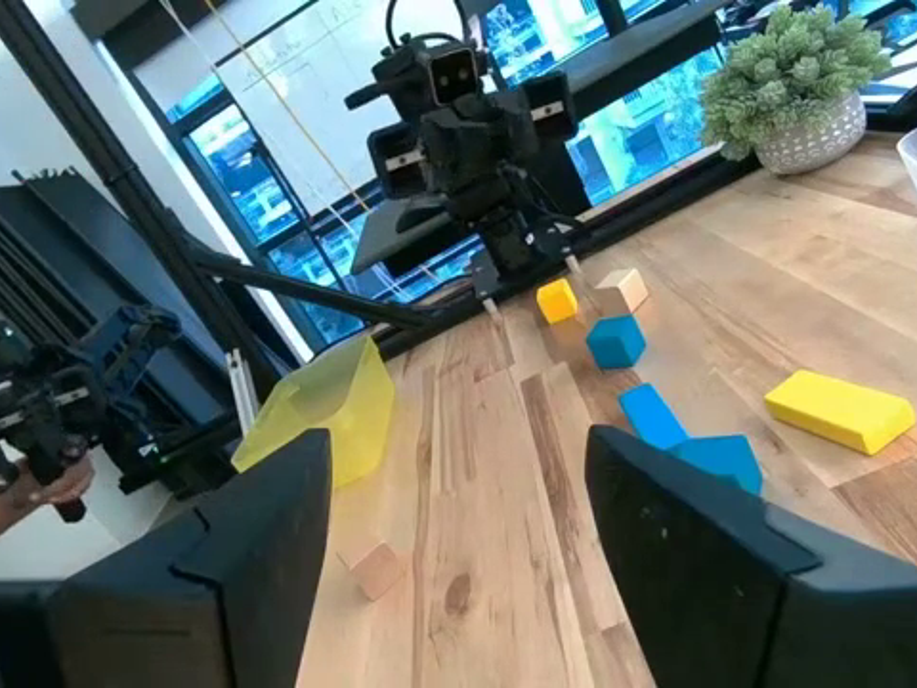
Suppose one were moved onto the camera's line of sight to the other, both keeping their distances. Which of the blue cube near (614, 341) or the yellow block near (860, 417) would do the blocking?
the yellow block
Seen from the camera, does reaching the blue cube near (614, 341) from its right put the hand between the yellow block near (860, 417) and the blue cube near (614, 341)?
yes
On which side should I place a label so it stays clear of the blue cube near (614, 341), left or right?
left
